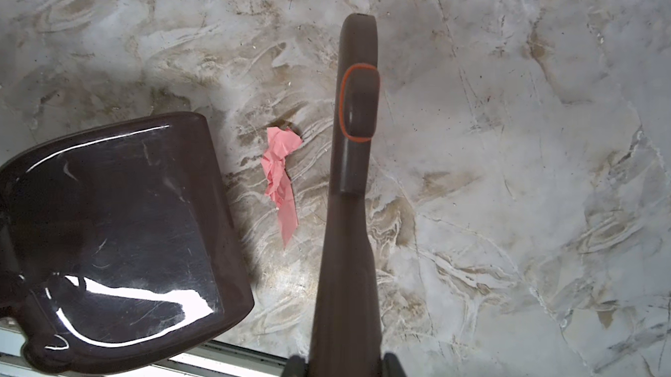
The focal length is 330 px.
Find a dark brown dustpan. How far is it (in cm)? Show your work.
Position in the image: (99, 224)
Opposite edges: (16, 157), (73, 370)
Size in pixels = √((73 - 16)² + (370 - 157)²) = 220 px
True size ≈ 14.0 cm
Depth = focal length · true size / size in pixels = 330 · 14.0 / 220 = 21.0 cm
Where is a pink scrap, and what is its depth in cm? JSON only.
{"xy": [285, 141], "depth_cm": 29.3}
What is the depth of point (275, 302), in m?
0.311
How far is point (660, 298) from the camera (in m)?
0.347
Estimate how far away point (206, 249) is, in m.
0.257
